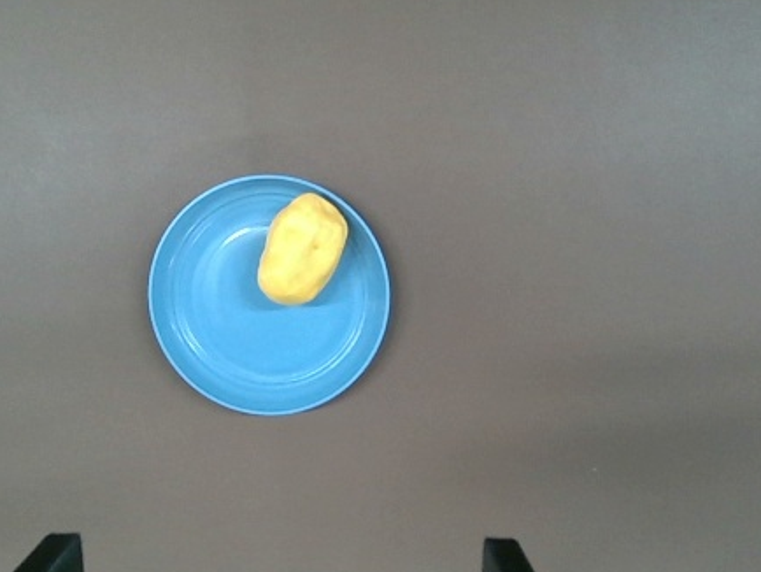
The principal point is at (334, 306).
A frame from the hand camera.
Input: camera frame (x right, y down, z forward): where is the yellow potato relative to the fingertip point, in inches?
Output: (-0.4, -4.6, 14.2)
